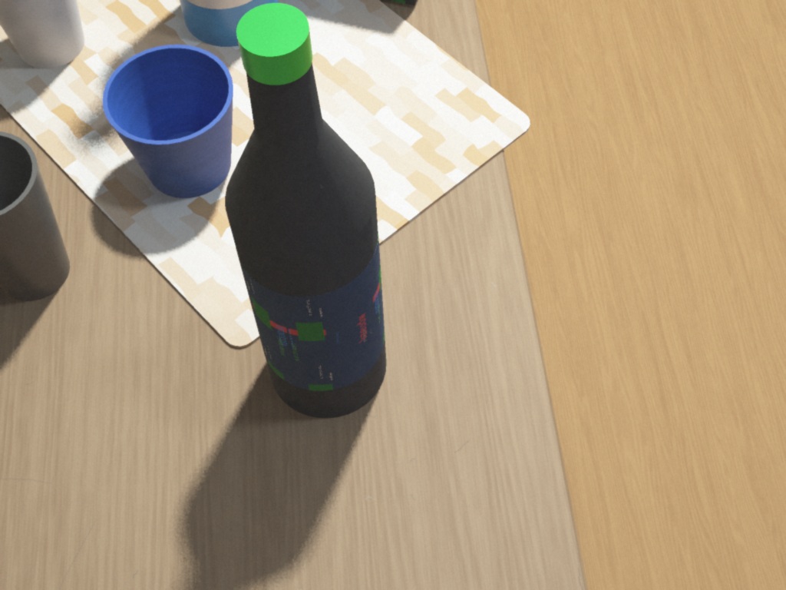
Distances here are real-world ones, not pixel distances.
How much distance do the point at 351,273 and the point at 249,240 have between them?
0.188 ft

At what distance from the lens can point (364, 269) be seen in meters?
0.561

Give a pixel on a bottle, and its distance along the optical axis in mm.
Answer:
(305, 229), 514 mm

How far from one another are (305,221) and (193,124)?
1.027ft

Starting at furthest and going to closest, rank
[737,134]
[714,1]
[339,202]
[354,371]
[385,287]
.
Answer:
1. [714,1]
2. [737,134]
3. [385,287]
4. [354,371]
5. [339,202]

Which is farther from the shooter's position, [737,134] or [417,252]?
[737,134]

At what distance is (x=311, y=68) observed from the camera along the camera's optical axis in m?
0.461

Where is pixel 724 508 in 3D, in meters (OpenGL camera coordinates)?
(0.432, -0.277, -1.406)

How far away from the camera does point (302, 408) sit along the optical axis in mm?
677

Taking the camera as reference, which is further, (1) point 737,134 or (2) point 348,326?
(1) point 737,134

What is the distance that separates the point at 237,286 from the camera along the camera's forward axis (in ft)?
2.400

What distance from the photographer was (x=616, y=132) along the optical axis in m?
1.730

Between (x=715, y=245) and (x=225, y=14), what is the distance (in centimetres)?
101.5

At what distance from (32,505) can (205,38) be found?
0.384m

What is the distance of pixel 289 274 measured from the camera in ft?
1.760

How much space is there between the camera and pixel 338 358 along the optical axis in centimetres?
61.8

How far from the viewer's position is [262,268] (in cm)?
54.0

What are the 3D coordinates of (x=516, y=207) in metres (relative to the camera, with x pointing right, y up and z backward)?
(0.190, 0.134, -1.659)
